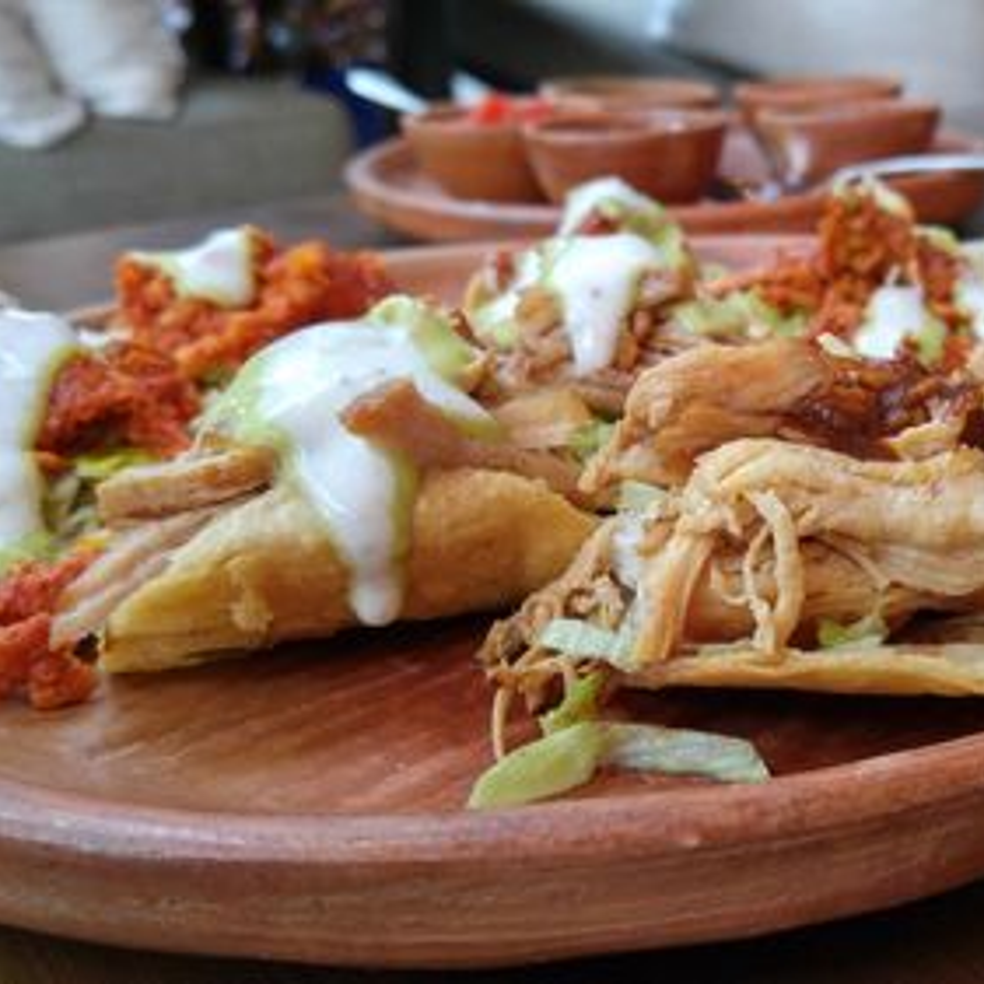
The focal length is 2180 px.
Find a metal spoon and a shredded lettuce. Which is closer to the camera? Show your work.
Metal spoon: at (982, 162), depth ~ 76.2 cm
Shredded lettuce: at (611, 751), depth ~ 37.5 cm
Depths: 37.5 < 76.2
Answer: shredded lettuce
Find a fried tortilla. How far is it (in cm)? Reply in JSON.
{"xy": [831, 586], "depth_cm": 39.9}
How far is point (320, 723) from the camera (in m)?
0.40
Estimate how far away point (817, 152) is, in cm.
83.4
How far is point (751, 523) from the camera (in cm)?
39.7
